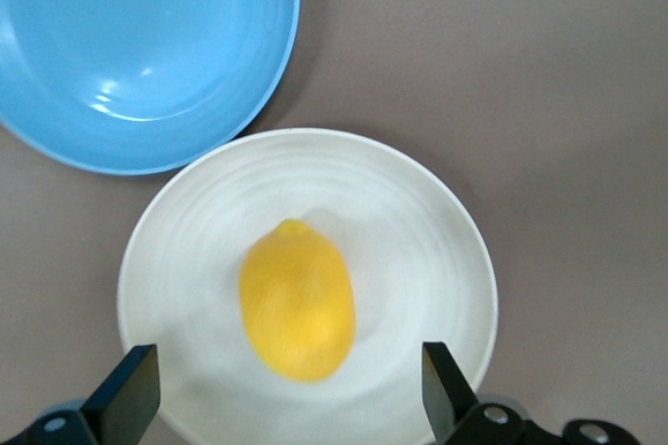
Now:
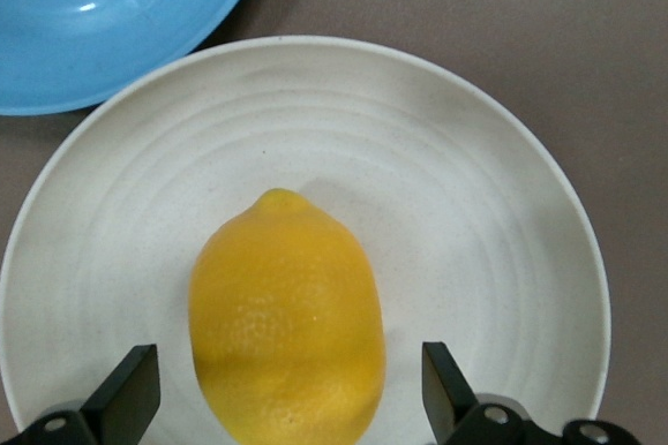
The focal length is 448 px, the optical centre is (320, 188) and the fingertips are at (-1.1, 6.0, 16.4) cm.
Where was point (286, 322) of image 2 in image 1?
[295, 300]
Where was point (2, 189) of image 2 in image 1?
[112, 216]
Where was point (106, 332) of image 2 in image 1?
[180, 303]
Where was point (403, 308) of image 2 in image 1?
[372, 288]
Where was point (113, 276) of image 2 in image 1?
[184, 270]
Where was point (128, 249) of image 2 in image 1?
[193, 253]
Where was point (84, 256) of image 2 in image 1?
[167, 258]
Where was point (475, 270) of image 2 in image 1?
[419, 265]
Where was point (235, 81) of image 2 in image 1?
[263, 149]
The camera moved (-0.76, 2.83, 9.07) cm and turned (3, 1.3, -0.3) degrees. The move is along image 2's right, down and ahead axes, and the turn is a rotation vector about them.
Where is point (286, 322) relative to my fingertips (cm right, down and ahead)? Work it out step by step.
Same point in image 1: (295, 300)
Lens distortion: small
Corrected for the turn = (295, 300) rotated by (-3, -1.3, 0.3) degrees = (284, 325)
Disparity in y = 325 - 322 = 3 px, too small to triangulate
Depth by eye: about 12.6 cm
Right of the camera = (x - centre x) * depth / focal length = (286 - 320) * 12.6 / 448 = -1.0 cm
Down from the camera = (y - centre y) * depth / focal length = (322 - 188) * 12.6 / 448 = 3.8 cm
From the fingertips = (right, down, depth) - fingertips = (-1.0, 3.8, 12.6) - (-1.1, 6.0, 16.4) = (0.1, -2.2, -3.8) cm
Between the fingers? no
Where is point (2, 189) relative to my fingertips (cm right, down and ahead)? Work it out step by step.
Same point in image 1: (112, 216)
Lens distortion: small
Corrected for the turn = (112, 216) rotated by (-3, -1.3, 0.3) degrees = (98, 239)
Disparity in x = 98 - 2 = 96 px
Pixels from centre = 98 - 320 = -222 px
Depth = (focal length * move right - pixels from centre * move ahead) / disparity = (448 * (-0.76) - (-222) * 9.07) / 96 = (-340.48 - (-2013.54)) / 96 = 1673.06 / 96 = 17.4 cm
Right of the camera: about -12.5 cm
Down from the camera: about 0.0 cm
From the fingertips = (right, down, depth) - fingertips = (-12.5, 0.0, 17.4) - (-1.1, 6.0, 16.4) = (-11.4, -6.0, 1.0) cm
Between the fingers? no
